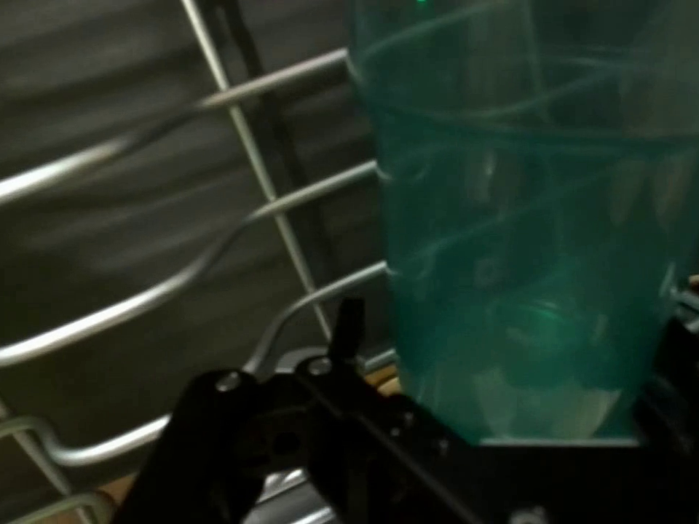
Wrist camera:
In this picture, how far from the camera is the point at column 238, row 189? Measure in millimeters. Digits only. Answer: 163
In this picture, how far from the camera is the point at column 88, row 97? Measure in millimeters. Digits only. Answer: 148
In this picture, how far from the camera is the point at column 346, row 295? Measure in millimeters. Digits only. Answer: 173
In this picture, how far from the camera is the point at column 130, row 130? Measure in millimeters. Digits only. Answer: 148
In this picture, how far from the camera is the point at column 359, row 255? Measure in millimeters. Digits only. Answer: 176
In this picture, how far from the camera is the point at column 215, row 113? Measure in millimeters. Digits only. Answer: 154
